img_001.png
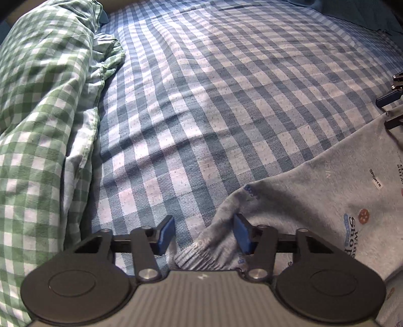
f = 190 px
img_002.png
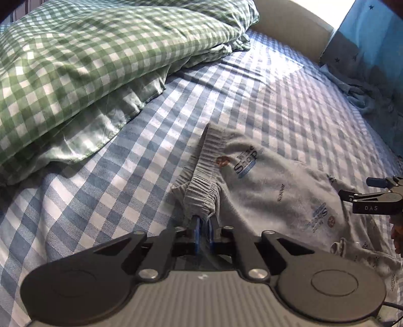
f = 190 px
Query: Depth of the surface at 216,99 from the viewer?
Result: Approximately 0.315 metres
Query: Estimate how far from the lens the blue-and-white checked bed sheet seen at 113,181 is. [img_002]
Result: Approximately 0.192 metres
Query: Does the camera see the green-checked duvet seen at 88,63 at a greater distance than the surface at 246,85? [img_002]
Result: No
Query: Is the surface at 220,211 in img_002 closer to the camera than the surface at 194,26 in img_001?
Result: Yes
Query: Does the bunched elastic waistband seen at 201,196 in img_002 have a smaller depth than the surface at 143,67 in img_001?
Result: Yes
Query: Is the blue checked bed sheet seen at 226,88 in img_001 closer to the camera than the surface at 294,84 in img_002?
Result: Yes
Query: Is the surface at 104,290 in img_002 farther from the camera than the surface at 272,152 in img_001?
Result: No
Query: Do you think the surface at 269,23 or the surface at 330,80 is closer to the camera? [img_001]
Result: The surface at 330,80
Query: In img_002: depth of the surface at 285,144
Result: Approximately 0.304 metres
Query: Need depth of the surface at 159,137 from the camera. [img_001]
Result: Approximately 0.202 metres
